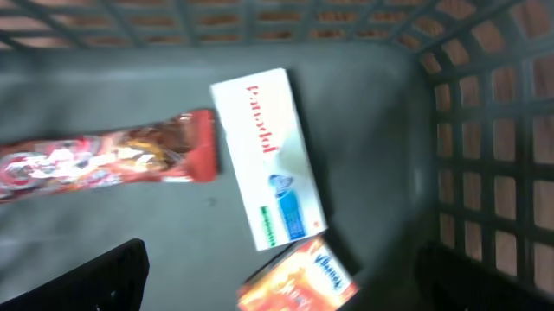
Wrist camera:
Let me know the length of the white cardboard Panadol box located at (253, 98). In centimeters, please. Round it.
Around 12cm, longest side.
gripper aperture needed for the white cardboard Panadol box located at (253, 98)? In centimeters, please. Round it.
About 5cm across.
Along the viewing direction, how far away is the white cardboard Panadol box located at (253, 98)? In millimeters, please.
Around 193mm.
